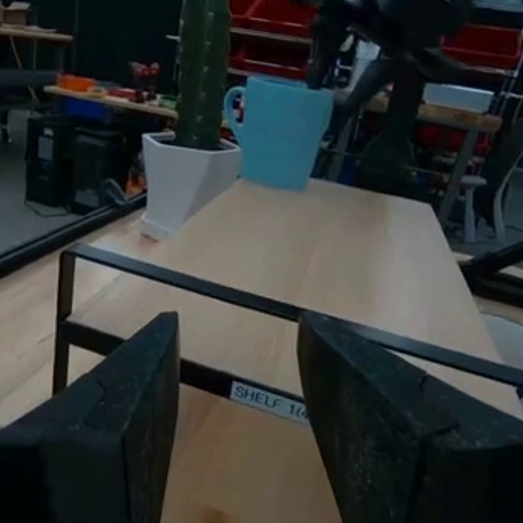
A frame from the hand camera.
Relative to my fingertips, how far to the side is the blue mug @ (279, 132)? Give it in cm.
Approximately 6.4 centimeters right.
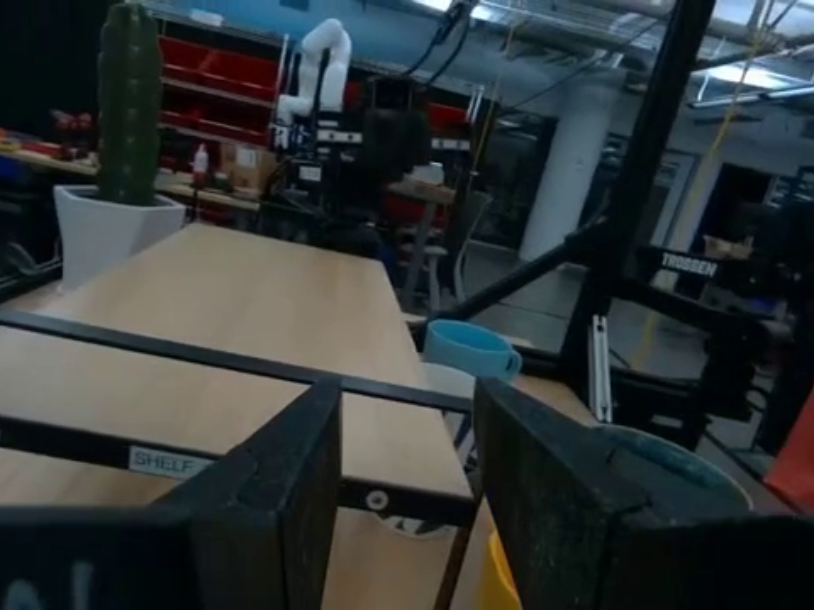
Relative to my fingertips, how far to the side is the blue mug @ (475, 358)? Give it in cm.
Approximately 9.2 centimeters right.
